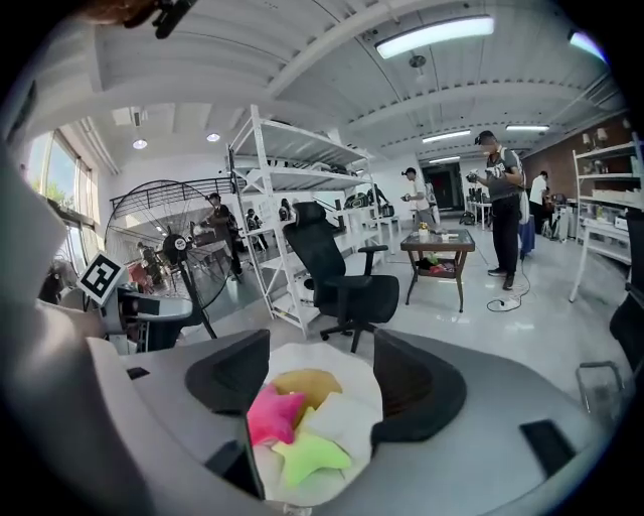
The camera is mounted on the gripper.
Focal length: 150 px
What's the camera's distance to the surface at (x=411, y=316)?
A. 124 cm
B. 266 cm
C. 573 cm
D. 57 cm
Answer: A
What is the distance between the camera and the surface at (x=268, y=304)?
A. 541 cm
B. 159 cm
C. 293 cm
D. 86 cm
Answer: B
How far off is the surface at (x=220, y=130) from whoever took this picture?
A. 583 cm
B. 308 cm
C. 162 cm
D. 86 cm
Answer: B
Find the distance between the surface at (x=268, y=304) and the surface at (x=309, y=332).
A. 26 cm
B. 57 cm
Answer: B
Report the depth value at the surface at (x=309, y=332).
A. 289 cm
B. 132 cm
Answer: B
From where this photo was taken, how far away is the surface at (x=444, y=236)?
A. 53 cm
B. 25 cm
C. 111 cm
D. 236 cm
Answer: C
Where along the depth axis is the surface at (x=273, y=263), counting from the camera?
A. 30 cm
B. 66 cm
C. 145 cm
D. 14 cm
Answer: C
